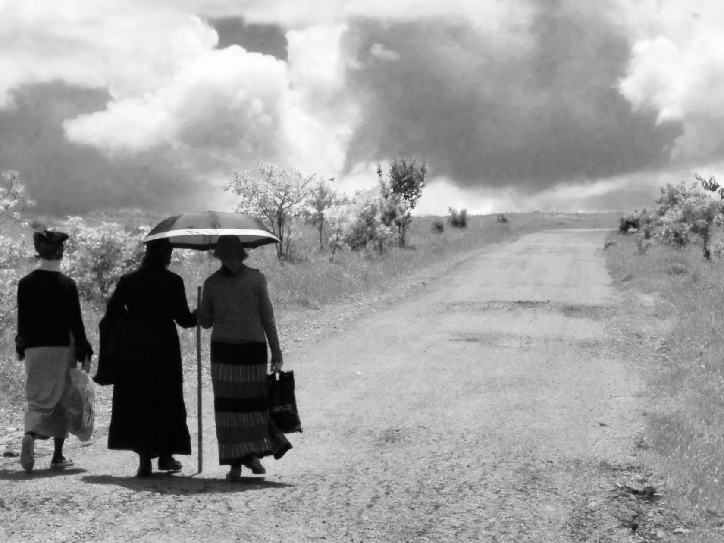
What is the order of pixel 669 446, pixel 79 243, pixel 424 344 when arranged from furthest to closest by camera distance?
pixel 79 243 → pixel 424 344 → pixel 669 446

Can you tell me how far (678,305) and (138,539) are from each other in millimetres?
23957

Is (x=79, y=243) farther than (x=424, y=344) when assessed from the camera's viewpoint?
Yes

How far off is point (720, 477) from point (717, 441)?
1.72 meters

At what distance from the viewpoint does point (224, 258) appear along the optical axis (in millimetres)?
10690

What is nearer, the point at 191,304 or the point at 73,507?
the point at 73,507

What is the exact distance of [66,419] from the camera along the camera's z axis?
11.0m

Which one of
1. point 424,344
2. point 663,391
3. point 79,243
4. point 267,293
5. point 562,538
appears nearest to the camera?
point 562,538

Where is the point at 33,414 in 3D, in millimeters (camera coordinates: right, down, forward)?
(-2864, 1261, 10956)

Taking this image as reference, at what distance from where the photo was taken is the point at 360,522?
924 centimetres

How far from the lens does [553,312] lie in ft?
91.8

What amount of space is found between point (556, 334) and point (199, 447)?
13641 mm

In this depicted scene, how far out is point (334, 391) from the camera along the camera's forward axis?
1577 centimetres

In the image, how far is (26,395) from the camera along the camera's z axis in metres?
11.6

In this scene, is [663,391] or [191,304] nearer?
[663,391]

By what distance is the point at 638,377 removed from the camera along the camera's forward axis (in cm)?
1850

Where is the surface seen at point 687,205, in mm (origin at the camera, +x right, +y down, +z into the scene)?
(14483, -3043, 59958)

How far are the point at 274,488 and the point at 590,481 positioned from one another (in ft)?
9.17

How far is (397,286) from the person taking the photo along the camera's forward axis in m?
35.7

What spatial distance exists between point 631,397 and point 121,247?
45.8 ft

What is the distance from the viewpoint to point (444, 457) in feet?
38.8

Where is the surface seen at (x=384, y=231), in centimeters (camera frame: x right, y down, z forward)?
(97, -182, 5813)

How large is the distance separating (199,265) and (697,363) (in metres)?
20.1
